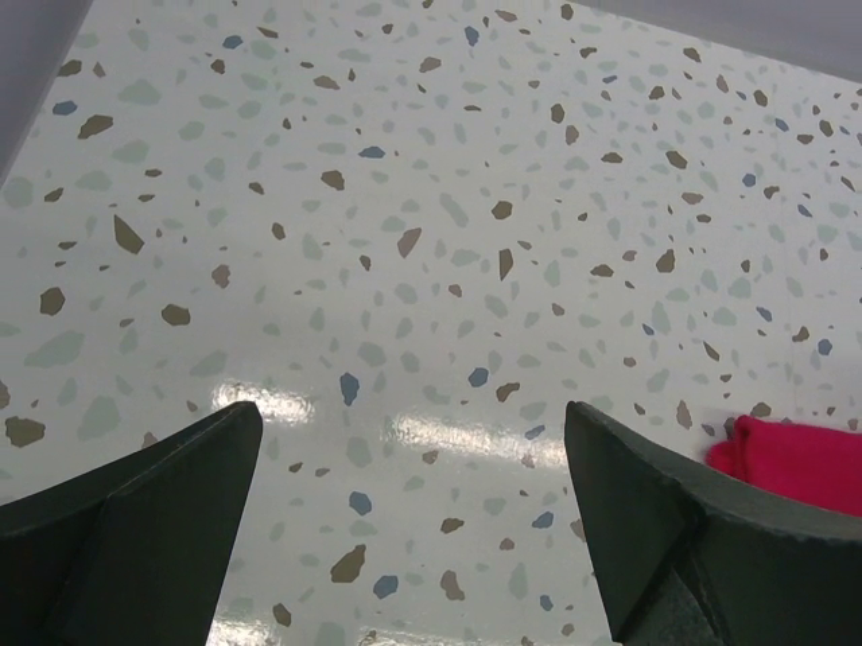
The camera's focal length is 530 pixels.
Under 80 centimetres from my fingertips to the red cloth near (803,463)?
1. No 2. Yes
2
